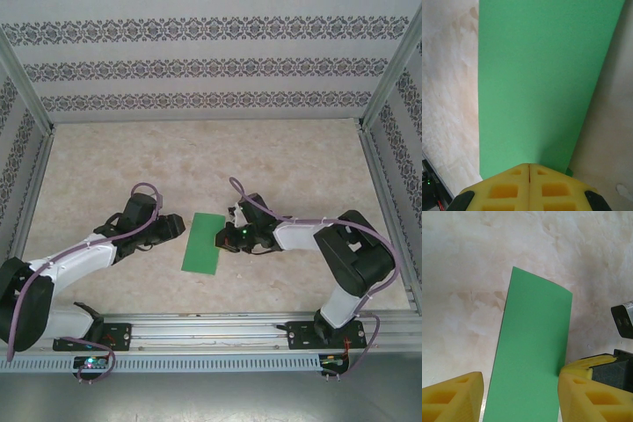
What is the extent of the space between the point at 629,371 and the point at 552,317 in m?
0.101

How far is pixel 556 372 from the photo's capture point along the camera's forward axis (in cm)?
22.5

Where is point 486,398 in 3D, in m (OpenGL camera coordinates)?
(-0.039, -0.078, -0.162)

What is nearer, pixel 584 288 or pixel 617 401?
pixel 617 401

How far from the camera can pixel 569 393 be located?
7.5 centimetres

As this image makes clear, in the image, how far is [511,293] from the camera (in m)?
0.183

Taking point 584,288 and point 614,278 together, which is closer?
point 584,288

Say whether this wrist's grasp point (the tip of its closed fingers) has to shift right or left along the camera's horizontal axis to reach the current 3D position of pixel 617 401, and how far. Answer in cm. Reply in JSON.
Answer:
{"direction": "right", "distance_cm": 3.7}

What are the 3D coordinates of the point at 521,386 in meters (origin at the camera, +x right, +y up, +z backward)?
(-0.007, -0.077, -0.189)

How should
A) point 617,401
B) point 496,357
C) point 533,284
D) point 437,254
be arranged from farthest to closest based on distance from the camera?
point 533,284 → point 496,357 → point 437,254 → point 617,401

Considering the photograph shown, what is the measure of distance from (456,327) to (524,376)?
0.094 m

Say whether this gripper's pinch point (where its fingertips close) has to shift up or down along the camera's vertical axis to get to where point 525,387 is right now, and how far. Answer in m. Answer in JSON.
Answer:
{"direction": "down", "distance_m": 0.044}

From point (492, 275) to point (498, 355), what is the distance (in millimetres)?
80

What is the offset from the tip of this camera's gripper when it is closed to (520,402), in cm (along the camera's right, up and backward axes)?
(-0.4, -5.9, -9.4)

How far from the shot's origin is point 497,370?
17.1cm

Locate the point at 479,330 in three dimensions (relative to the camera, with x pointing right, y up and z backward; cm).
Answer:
(-4.5, -1.3, -15.9)

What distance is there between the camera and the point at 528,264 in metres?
0.200

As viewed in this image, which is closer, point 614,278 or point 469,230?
point 469,230

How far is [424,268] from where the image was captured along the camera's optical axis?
5.18 inches

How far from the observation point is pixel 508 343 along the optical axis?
0.179 metres

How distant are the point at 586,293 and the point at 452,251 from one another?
0.204 metres

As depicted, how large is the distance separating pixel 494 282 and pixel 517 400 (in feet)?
0.418

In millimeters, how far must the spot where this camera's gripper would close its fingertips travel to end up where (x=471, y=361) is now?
77

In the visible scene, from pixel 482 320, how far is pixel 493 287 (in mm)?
35

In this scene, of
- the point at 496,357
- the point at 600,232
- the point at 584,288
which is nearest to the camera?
the point at 496,357

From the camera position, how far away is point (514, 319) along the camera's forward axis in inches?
7.29

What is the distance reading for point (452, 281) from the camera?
0.145 m
